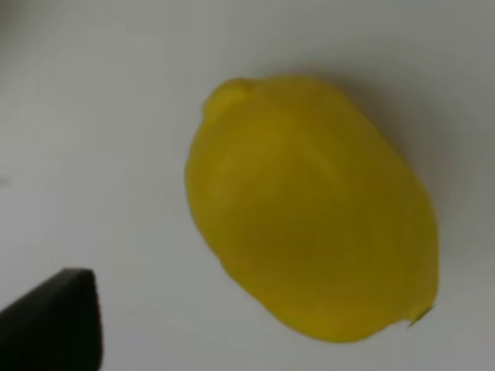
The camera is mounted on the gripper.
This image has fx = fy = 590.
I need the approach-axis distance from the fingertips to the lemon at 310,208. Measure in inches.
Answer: 1.9 in
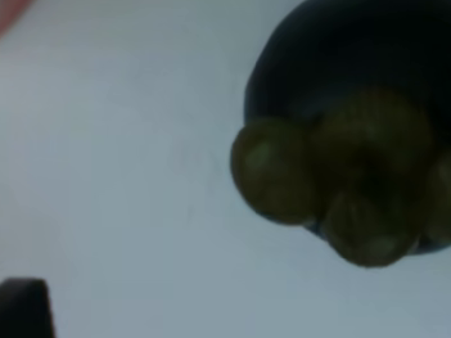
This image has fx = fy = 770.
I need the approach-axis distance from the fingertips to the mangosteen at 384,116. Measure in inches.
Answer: 1.5 in
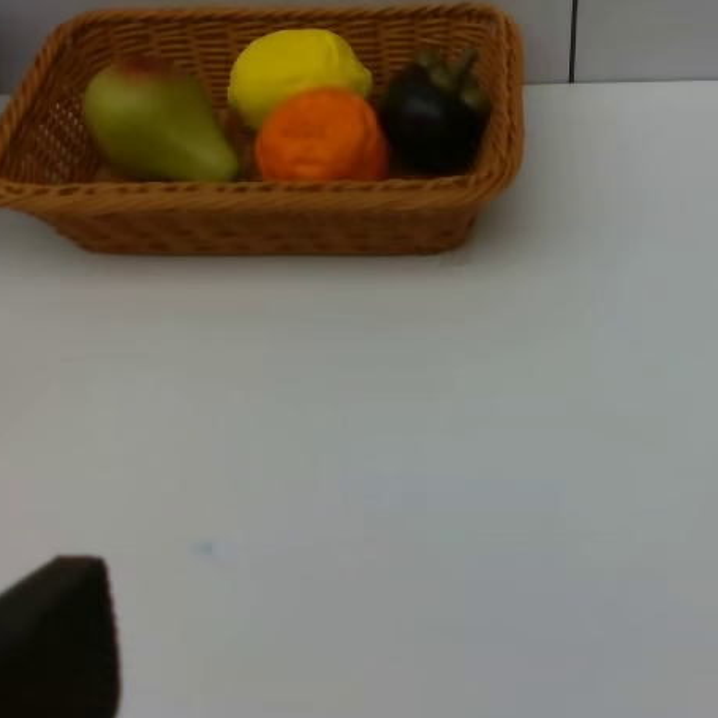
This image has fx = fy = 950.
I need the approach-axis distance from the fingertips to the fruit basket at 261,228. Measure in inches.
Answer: 16.6 in
